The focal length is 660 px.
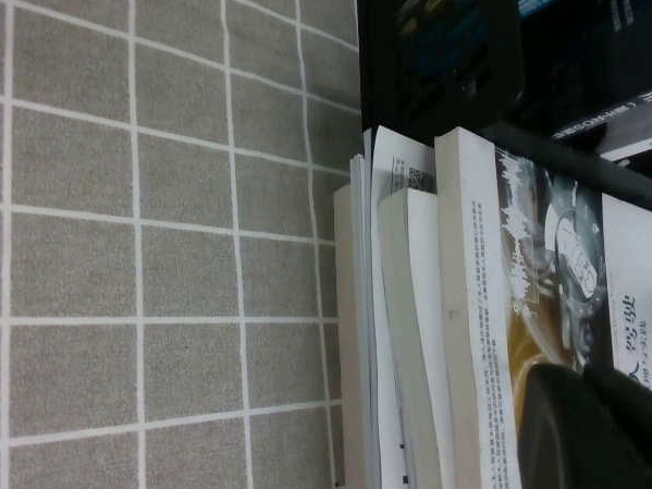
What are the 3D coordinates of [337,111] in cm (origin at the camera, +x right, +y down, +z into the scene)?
(0.7, -8.2, 40.5)

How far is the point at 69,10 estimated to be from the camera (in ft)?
1.004

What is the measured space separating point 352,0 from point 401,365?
26.4 cm

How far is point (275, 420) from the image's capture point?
1.035 feet

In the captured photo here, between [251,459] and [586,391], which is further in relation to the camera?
[251,459]

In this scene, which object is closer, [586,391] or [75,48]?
[586,391]

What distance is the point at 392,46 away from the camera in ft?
1.235

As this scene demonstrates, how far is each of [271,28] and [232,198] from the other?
12.0 centimetres

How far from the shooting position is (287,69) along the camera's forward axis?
1.281 feet

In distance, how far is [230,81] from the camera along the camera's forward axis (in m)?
0.359

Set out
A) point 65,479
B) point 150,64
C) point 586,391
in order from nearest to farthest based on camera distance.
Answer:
point 586,391
point 65,479
point 150,64

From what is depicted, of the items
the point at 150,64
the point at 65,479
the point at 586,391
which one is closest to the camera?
the point at 586,391

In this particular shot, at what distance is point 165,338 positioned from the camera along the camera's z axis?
28.7 cm

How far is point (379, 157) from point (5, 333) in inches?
6.90

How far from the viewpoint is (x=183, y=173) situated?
1.053 ft

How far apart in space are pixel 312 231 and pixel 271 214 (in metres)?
0.028

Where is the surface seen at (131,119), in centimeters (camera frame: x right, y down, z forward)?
(-9.2, -5.9, 31.2)

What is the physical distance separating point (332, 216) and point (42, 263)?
0.541 ft

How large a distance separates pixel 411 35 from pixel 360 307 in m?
0.161

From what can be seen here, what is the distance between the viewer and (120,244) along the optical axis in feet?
0.937

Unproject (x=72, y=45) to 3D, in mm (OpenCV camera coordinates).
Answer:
(-116, -91, 302)

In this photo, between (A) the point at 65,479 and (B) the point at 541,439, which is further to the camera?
(A) the point at 65,479

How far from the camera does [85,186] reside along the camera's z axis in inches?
11.17
